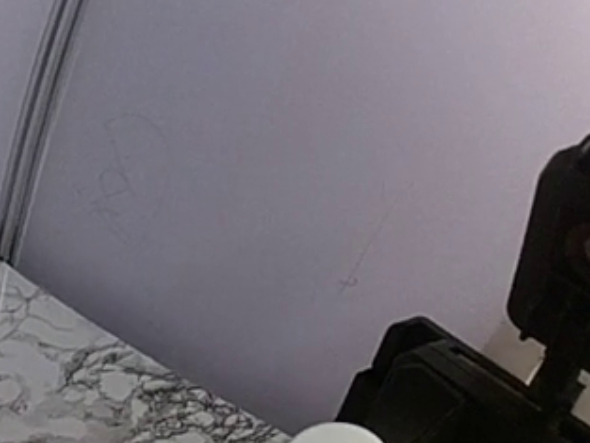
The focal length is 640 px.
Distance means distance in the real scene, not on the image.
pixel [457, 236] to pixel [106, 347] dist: 41cm
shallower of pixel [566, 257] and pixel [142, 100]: pixel [566, 257]
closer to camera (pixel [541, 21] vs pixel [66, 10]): pixel [541, 21]
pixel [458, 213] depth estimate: 64cm
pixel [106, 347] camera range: 71cm
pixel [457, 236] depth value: 64cm
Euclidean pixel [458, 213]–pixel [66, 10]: 53cm
